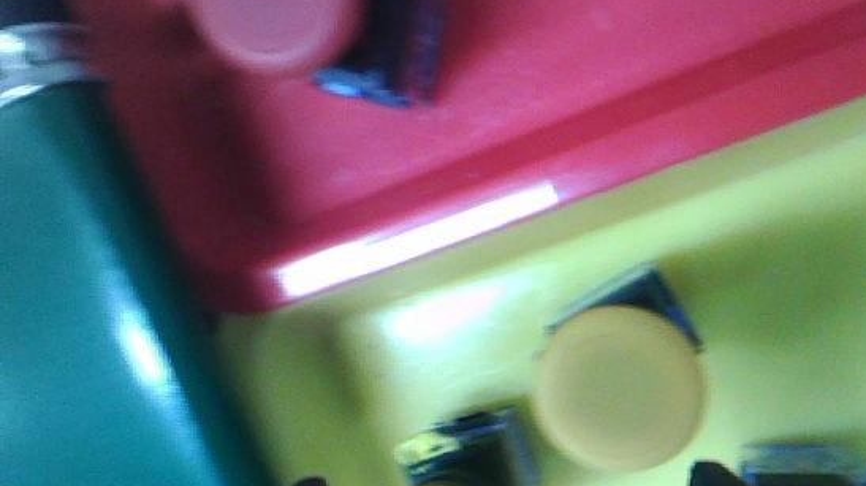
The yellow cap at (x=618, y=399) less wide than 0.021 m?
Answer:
nope
